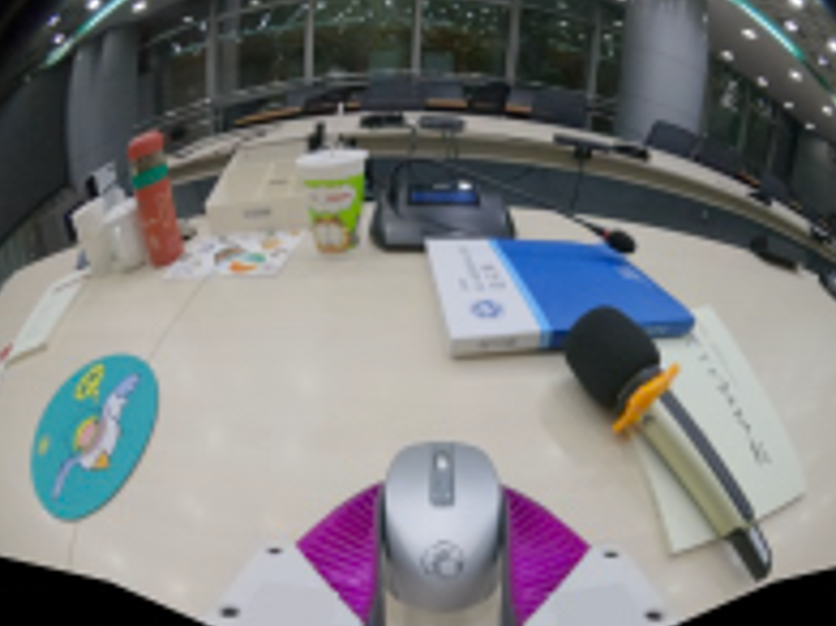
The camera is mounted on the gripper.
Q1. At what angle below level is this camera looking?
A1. 36 degrees

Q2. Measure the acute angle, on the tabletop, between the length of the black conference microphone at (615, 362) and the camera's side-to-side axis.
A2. 58 degrees

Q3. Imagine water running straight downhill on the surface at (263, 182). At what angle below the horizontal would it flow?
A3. 31 degrees

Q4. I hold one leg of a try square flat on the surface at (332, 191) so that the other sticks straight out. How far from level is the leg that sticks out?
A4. 1 degree

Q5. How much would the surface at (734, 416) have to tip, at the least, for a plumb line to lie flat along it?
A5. 88 degrees

